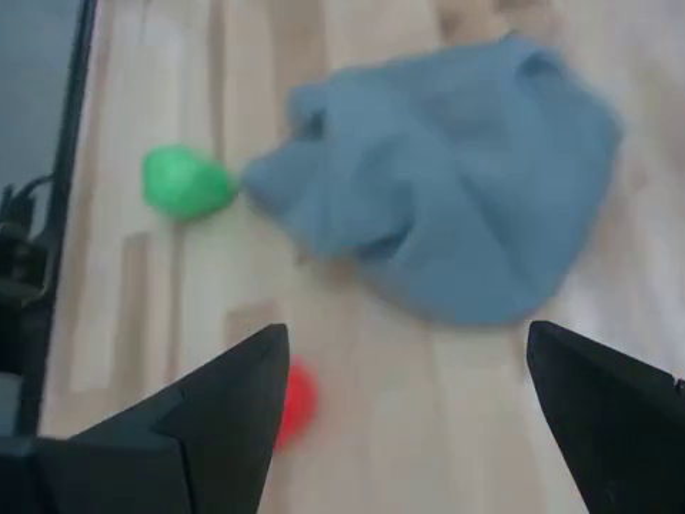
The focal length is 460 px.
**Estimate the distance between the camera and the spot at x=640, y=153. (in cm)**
27.2 cm.

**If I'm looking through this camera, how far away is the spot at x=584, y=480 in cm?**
8.2 cm.

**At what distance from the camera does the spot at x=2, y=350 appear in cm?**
35.2 cm.

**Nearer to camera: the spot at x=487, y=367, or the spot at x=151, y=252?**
The spot at x=487, y=367.

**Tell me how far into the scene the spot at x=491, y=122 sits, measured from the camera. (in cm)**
25.1 cm.

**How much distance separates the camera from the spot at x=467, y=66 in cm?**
28.4 cm.

